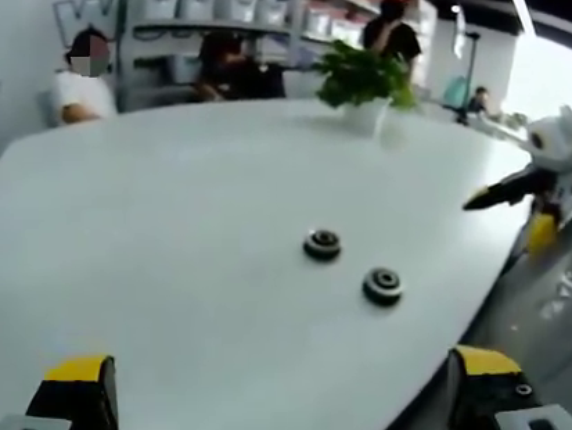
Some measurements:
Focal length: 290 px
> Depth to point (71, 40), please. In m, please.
Approximately 1.61 metres.
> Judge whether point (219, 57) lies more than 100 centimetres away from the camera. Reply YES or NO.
YES.
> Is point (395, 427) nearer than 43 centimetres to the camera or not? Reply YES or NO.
YES.
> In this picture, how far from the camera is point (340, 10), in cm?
It's roughly 287 centimetres from the lens.
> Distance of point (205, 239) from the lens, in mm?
About 346 millimetres.
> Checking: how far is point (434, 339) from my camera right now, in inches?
9 inches from the camera.
